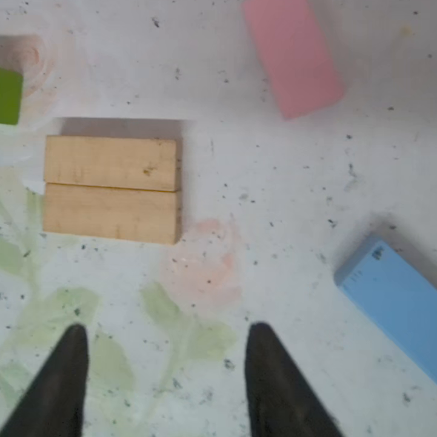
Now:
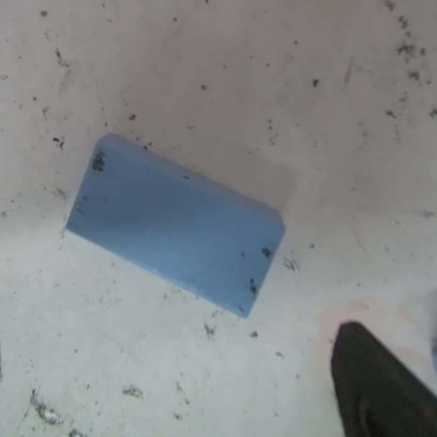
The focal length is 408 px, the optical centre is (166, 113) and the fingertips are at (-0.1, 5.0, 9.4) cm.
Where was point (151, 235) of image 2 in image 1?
[400, 314]
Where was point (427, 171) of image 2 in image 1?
out of view
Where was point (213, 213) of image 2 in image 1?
out of view
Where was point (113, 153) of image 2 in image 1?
[388, 251]
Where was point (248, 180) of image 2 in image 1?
out of view
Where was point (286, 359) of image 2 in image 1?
out of view
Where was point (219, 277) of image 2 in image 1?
out of view
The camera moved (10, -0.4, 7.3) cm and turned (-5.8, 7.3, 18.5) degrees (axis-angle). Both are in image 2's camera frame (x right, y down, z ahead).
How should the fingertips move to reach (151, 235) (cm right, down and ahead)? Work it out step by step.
Same point in image 1: (400, 314)
Lens distortion: small
With the camera's turn undone = (400, 314) rotated by (5.8, -7.3, -18.5) degrees = (369, 187)
Parallax in x = 369 - 151 = 218 px
Pixels from centre = 369 - 166 = 203 px
Depth = (focal length × move right - pixels from centre × move ahead) / parallax = (408 × 10 - 203 × 7.3) / 218 = (4080 - 1481.9) / 218 = 2598.1 / 218 = 11.9 cm
Right of the camera ≈ -0.5 cm
Down from the camera ≈ 3.3 cm
From the fingertips = (right, down, depth) - fingertips = (-0.5, 3.3, 11.9) - (-0.1, 5.0, 9.4) = (-0.4, -1.7, 2.5) cm
Between the fingers? no
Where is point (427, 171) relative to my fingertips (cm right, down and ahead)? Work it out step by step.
Same point in image 1: out of view, so can't triangulate
Depth by eye ≈ 12.4 cm
Right of the camera ≈ 7.9 cm
Down from the camera ≈ 1.6 cm
From the fingertips = (right, down, depth) - fingertips = (7.9, 1.6, 12.4) - (-0.1, 5.0, 9.4) = (8.0, -3.4, 3.0) cm
Between the fingers? no
